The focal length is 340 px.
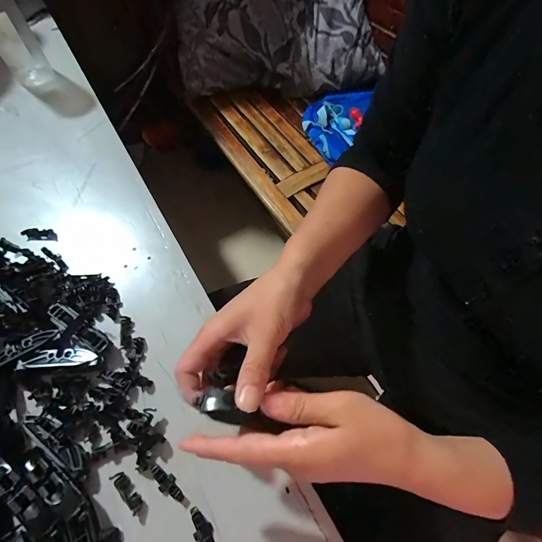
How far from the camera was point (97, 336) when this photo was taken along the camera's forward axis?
1.063 ft

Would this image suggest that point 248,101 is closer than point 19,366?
No

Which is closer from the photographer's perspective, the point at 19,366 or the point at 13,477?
the point at 13,477

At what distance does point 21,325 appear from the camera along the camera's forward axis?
0.342 meters

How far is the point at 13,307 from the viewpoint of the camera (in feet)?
1.132

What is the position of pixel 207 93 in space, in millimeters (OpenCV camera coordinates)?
(-168, -472, 900)

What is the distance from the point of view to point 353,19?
85.6cm

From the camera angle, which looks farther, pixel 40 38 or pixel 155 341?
pixel 40 38

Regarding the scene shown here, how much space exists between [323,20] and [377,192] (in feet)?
2.616

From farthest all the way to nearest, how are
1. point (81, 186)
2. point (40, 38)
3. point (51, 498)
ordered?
1. point (40, 38)
2. point (81, 186)
3. point (51, 498)

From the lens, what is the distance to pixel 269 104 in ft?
2.975

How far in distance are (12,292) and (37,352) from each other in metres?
0.081

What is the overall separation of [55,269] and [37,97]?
1.118 ft

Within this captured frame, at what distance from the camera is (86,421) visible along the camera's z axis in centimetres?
29.9

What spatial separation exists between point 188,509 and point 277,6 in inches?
42.79

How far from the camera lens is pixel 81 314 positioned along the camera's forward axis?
0.339 m

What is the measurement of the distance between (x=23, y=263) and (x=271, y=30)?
86.1 centimetres

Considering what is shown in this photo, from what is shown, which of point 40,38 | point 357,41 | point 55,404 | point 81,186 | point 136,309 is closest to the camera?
point 55,404

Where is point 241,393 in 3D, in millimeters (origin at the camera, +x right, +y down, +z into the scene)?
(-19, 78, 216)

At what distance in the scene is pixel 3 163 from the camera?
1.555ft

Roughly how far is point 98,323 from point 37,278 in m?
0.091

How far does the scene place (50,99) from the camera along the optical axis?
54.4 centimetres

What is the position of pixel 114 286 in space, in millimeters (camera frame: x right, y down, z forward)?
(-171, 16, 369)
